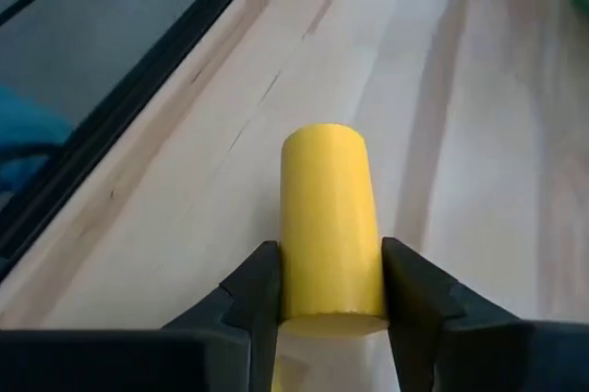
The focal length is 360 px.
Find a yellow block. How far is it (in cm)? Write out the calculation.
Location: (329, 240)
Endpoints: (281, 231), (376, 230)
Apparent size = sqrt((376 - 281)^2 + (231 - 230)^2) = 95 px
True size: about 2.6 cm
Distance from the camera = focal length * true size / apparent size = 360 * 2.6 / 95 = 9.9 cm
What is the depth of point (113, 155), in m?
0.159
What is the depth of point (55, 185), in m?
0.149
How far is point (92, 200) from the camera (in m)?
0.146
